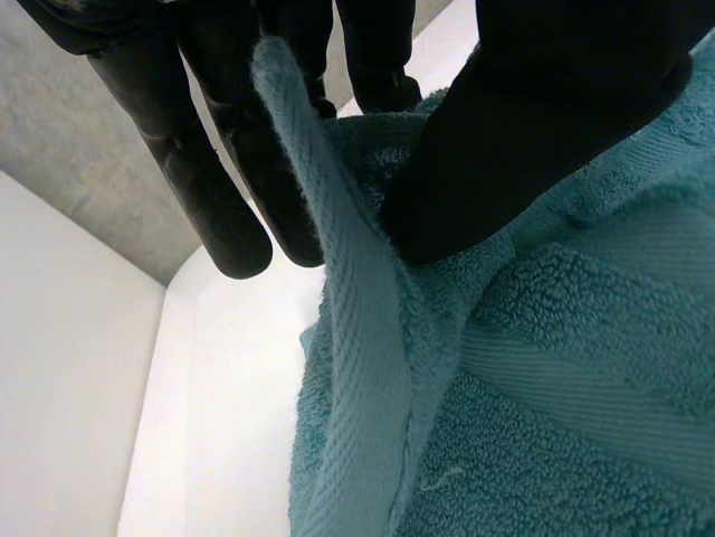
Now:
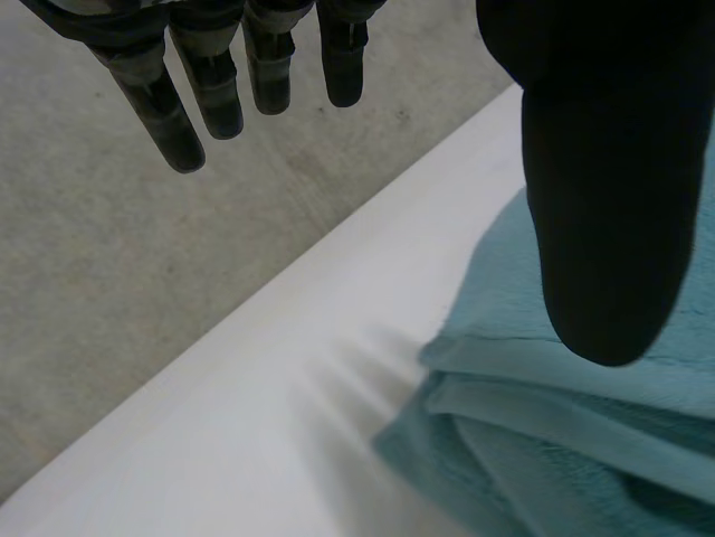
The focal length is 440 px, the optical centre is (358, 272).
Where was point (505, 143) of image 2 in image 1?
out of view
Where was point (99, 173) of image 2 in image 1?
out of view
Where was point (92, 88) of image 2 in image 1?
out of view
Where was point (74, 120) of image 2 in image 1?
out of view
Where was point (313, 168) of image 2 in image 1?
out of view
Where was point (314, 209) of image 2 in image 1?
out of view
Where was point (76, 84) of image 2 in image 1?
out of view
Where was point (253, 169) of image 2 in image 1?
out of view
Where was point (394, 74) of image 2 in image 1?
out of view
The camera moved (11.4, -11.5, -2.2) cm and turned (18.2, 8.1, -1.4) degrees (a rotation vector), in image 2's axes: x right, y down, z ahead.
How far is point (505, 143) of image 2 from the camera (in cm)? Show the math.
Match in image 1: out of view, so can't triangulate
Depth ~ 60.5 cm
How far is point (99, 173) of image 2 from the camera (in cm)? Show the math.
Match in image 1: out of view, so can't triangulate
Depth ~ 54.1 cm
